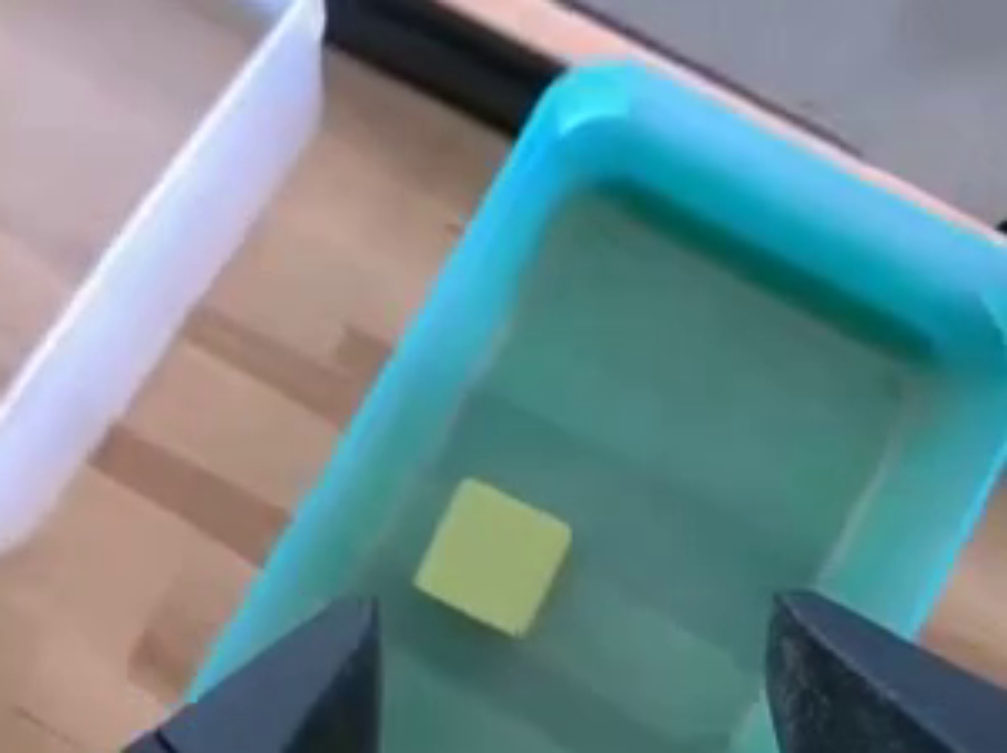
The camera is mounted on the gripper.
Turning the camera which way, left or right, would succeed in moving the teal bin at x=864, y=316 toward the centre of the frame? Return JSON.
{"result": "right"}
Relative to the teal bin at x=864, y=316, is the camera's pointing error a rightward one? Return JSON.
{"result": "no"}
